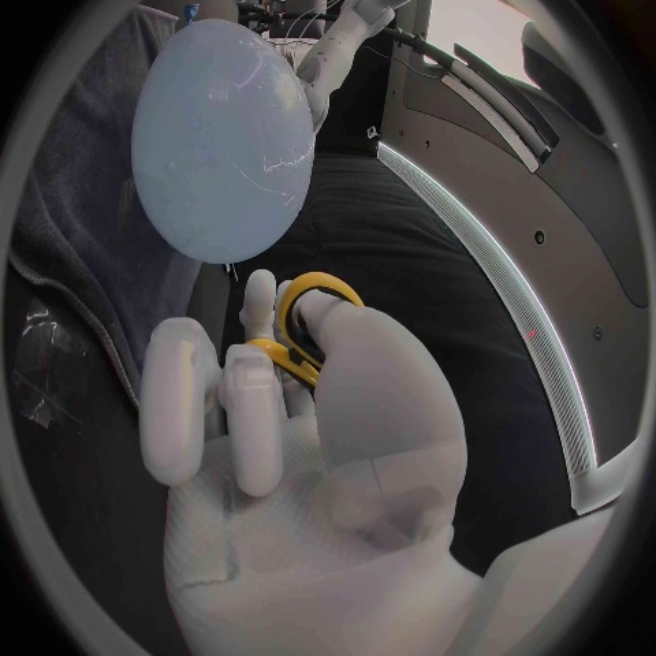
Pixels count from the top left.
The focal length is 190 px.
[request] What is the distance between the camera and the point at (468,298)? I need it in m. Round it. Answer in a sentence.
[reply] From where the picture was taken, the point at (468,298) is about 1.0 m away.
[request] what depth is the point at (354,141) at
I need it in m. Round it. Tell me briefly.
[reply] The point at (354,141) is at a depth of 2.0 m.
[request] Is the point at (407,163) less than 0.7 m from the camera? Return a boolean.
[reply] false
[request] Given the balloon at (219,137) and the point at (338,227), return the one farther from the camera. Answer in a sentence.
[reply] Out of the balloon at (219,137) and the point at (338,227), the one further from the camera is the point at (338,227).
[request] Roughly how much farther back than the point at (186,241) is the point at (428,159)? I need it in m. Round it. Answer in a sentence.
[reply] The difference in camera distance, the point at (428,159) minus the point at (186,241), is 1.3 m.
